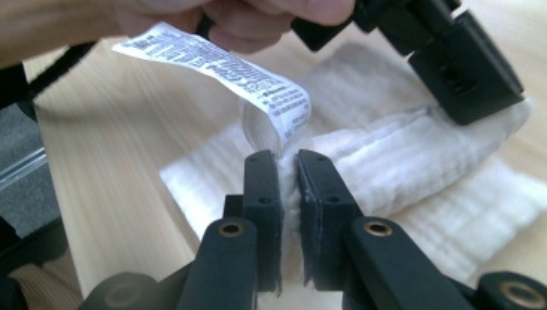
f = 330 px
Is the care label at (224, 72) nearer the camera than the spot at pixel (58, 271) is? yes
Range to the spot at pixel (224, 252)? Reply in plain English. Seen from the camera, the spot at pixel (224, 252) lies at a depth of 6.2 cm.
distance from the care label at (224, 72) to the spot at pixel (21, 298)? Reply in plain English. The distance of the care label at (224, 72) from the spot at pixel (21, 298) is about 26.3 cm.
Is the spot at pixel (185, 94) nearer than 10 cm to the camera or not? no
